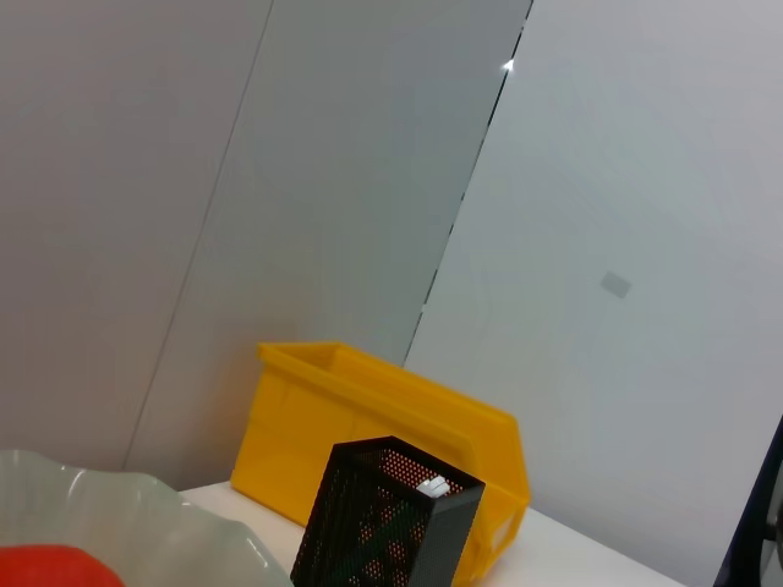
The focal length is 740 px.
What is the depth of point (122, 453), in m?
0.548
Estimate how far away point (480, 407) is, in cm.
64.2
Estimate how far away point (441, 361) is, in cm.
89.0
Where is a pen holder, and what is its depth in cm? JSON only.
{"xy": [379, 531], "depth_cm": 41.0}
